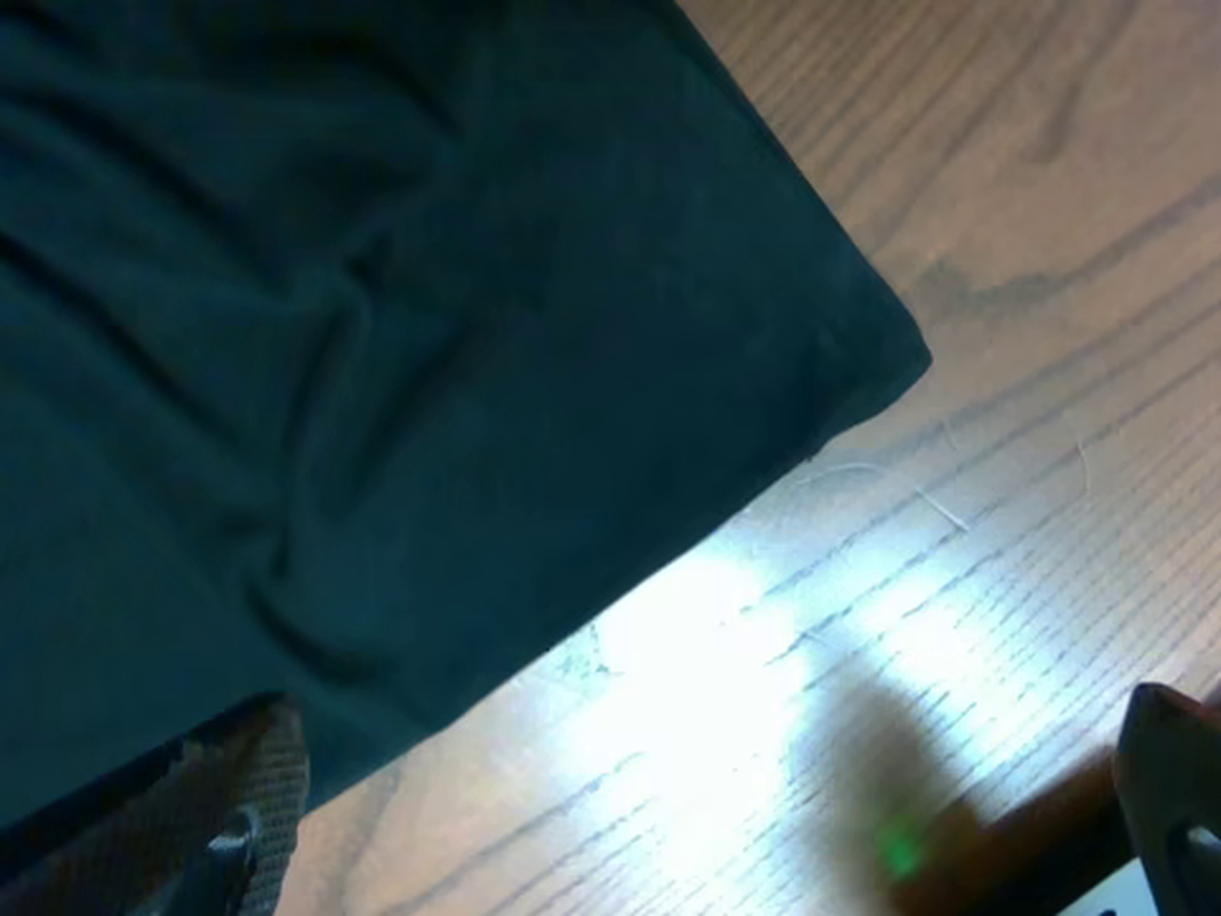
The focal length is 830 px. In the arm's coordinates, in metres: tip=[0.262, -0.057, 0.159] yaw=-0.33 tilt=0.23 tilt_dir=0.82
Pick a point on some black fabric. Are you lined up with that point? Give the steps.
Black fabric: pixel (398, 306)
Going straight down, the gripper lands at: (656, 446)
Gap right in the picture: about -0.076 m
Gap up in the picture: about 0.044 m
Picture right, in the arm's axes = (cos(yaw), sin(yaw)) = (cos(-0.33), sin(-0.33)) = (0.946, -0.324)
Picture up, in the arm's axes = (-sin(yaw), cos(yaw)) = (0.324, 0.946)
Move = gap right * picture right + gap up * picture up = -0.076 * (0.946, -0.324) + 0.044 * (0.324, 0.946) = (-0.058, 0.066) m
Goal = tip + move = (0.262, -0.057) + (-0.058, 0.066) = (0.204, 0.009) m
Distance to move = sqrt((-0.058)^2 + 0.066^2) = 0.088 m
Lined up (within 0.02 m)? 0.088 >= 0.02, so no
